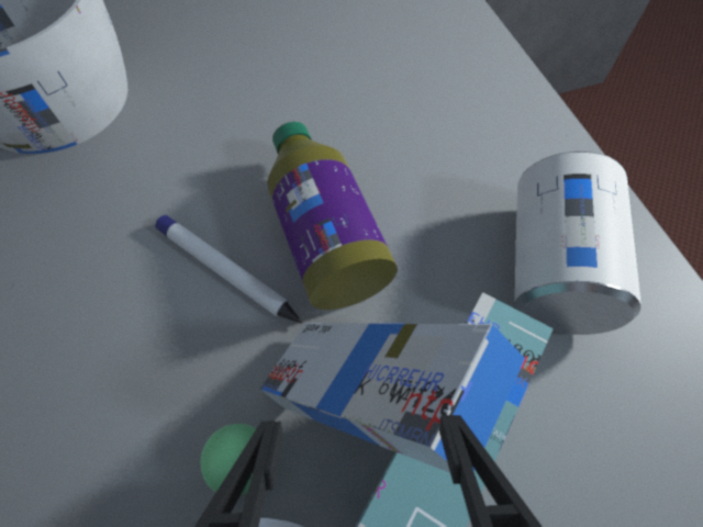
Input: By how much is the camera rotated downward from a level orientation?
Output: About 61°
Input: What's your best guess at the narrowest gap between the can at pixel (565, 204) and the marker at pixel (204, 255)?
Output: About 0.145 m
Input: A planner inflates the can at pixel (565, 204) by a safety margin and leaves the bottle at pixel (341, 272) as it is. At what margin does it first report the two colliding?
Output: About 0.080 m
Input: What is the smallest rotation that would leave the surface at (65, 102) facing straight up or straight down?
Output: About 84°
